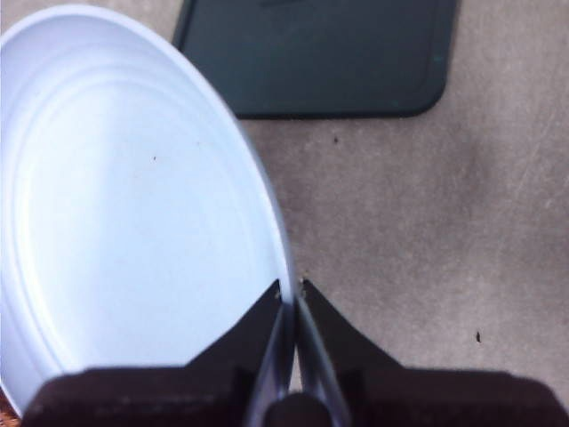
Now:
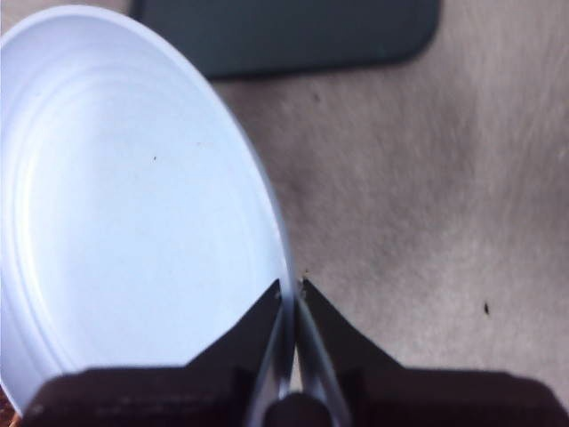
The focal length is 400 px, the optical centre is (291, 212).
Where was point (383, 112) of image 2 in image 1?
[394, 157]
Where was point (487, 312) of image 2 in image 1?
[479, 340]
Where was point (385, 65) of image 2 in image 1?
[398, 116]
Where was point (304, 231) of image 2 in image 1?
[317, 257]
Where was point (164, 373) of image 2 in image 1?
on the gripper
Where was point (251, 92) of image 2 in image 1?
[276, 130]
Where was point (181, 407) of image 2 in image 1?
on the gripper
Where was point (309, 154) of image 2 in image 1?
[326, 188]
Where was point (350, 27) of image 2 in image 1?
[369, 81]
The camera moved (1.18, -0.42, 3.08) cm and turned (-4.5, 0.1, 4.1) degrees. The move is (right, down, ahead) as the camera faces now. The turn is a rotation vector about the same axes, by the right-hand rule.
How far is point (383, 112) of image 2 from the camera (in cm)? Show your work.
Same point in image 1: (394, 157)
Lens distortion: small
With the camera's turn undone = (394, 157) rotated by (4.5, -0.1, -4.1) degrees = (389, 117)
Parallax in x = 389 - 383 = 6 px, too small to triangulate
Depth by eye ≈ 25.3 cm
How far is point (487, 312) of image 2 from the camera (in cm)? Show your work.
Same point in image 1: (479, 340)
Lens distortion: small
With the camera's turn undone = (479, 340) rotated by (4.5, -0.1, -4.1) degrees = (482, 293)
Parallax in y = 293 - 312 = -19 px
Pixels from centre = 293 - 212 = 81 px
Depth = (focal length × move down - pixels from centre × move ahead) / parallax = (400 × (-0.42) - 81 × 3.08) / (-19) = (-168 - 249.48) / (-19) = -417.48 / (-19) = 22.0 cm
